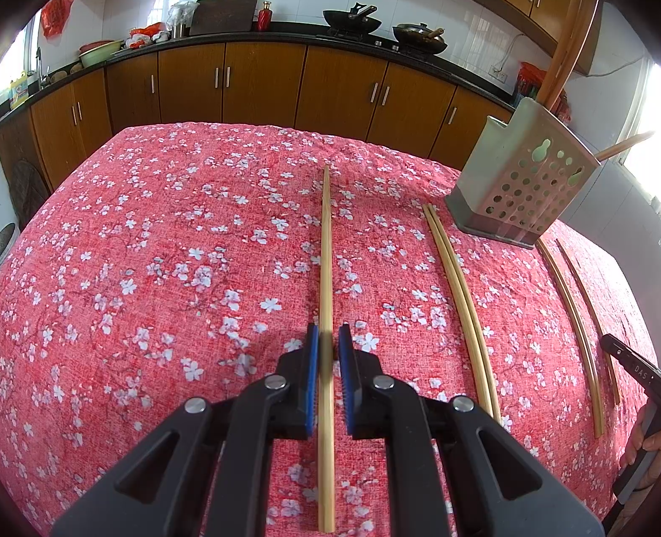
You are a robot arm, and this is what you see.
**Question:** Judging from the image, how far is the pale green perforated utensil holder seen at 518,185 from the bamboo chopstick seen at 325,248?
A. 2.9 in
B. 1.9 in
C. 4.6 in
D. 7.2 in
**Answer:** D

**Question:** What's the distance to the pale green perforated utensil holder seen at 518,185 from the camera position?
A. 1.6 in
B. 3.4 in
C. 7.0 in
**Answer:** C

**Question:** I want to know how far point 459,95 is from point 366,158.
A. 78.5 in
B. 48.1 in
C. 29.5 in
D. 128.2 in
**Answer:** B

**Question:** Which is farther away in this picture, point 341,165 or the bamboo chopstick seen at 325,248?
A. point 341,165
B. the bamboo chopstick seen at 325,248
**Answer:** A

